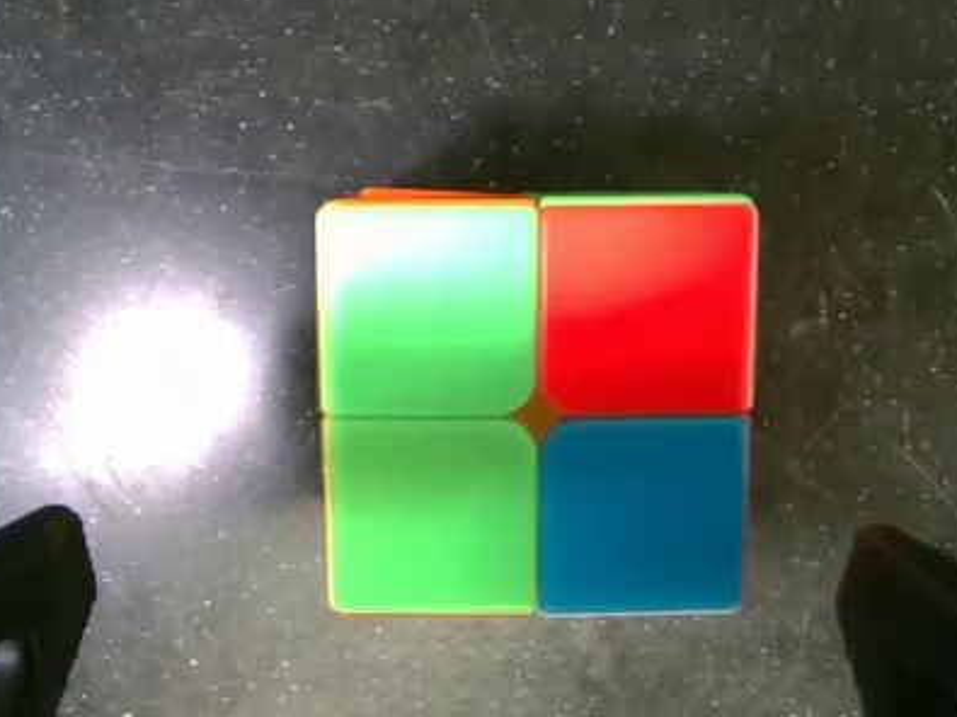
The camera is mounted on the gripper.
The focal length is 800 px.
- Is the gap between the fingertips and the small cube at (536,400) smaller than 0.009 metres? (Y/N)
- N.
